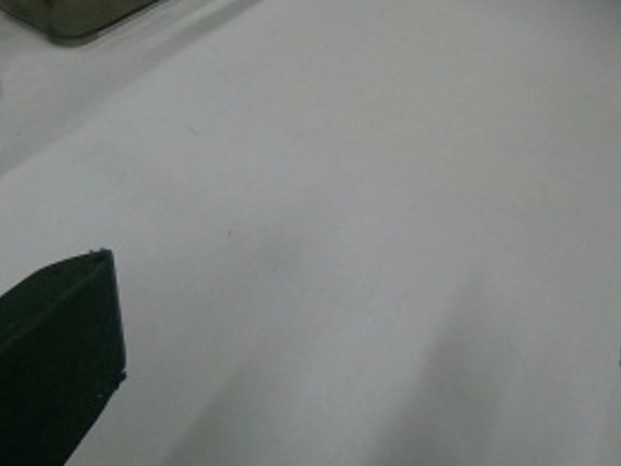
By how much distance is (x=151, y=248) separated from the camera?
151mm

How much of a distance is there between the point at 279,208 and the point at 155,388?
68 mm

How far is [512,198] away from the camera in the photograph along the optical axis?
185 mm

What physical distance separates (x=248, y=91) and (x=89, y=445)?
0.136 metres

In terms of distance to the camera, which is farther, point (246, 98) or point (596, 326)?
point (246, 98)

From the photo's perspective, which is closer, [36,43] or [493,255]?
[493,255]

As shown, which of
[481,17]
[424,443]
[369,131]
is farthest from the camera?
[481,17]

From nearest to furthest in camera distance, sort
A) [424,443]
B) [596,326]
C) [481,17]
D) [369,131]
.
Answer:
[424,443], [596,326], [369,131], [481,17]

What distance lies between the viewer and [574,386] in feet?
0.464

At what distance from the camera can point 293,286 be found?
150 mm

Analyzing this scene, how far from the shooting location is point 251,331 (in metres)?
0.139

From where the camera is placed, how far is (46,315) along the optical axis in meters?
0.068

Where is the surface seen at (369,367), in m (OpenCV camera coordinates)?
(0.016, 0.036, 0.137)

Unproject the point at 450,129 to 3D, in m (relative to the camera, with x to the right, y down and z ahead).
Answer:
(0.056, -0.041, 0.205)

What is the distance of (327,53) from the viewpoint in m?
0.226

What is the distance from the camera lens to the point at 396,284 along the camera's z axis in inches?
6.11

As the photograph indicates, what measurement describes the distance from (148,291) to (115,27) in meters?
0.129

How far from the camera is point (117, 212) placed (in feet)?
0.516

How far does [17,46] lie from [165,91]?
0.197ft

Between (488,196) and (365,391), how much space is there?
90 mm

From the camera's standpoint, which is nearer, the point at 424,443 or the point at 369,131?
the point at 424,443

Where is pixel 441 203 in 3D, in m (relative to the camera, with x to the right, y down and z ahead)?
(0.046, -0.010, 0.179)

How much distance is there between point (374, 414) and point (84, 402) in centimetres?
7.6
